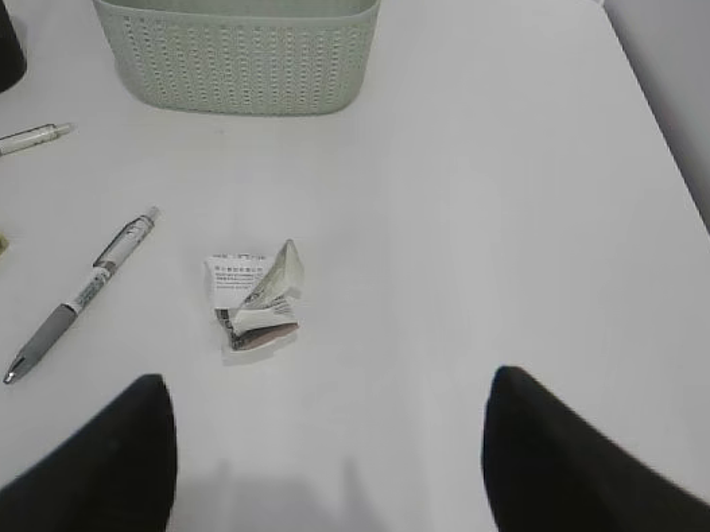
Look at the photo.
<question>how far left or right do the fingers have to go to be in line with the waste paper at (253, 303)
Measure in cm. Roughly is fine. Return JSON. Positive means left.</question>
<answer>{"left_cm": 4}</answer>
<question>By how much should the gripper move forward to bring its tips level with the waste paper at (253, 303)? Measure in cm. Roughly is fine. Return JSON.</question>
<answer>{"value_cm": 26}</answer>
